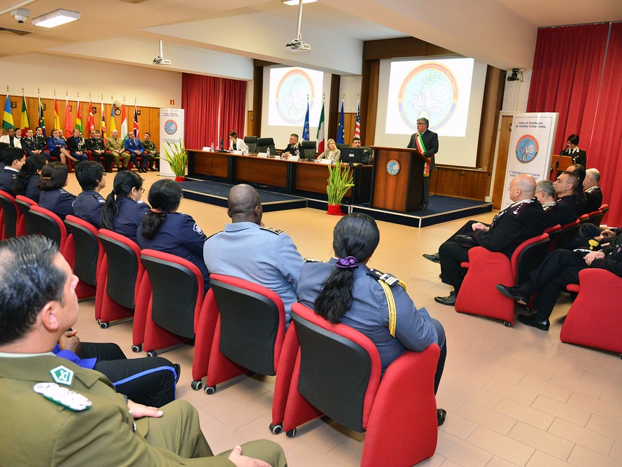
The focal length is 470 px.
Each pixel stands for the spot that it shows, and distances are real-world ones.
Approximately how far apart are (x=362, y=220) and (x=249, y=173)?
866 cm

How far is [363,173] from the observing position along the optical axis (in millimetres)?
8639

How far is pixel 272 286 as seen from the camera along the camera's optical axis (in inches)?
87.8

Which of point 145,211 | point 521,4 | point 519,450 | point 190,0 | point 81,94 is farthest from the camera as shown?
point 81,94

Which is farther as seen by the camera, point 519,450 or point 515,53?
point 515,53

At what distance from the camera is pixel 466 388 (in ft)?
8.78

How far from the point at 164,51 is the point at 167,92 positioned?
12.8 ft

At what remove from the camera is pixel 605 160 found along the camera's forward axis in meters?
8.28

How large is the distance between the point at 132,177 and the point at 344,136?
9.53 meters

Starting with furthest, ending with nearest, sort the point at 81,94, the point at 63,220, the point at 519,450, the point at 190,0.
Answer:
the point at 81,94, the point at 190,0, the point at 63,220, the point at 519,450

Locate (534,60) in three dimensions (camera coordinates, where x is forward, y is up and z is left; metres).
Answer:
(8.90, 3.27, -4.22)

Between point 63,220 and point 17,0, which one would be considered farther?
point 17,0

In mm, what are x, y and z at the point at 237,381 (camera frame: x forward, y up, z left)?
(2607, -829, 413)

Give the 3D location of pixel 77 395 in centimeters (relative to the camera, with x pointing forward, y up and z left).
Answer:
(91, -32, 46)

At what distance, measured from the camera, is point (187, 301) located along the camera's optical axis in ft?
8.08

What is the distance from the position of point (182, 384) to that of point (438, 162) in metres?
9.15

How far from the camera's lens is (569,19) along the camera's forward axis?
318 inches

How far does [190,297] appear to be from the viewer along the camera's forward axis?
2443 mm

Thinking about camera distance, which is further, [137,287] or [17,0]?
[17,0]

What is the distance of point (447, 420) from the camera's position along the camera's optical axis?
2.35 m

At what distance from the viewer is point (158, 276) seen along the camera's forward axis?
8.08ft

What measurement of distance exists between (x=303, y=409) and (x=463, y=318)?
2.08 m

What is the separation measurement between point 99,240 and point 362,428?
2035 mm
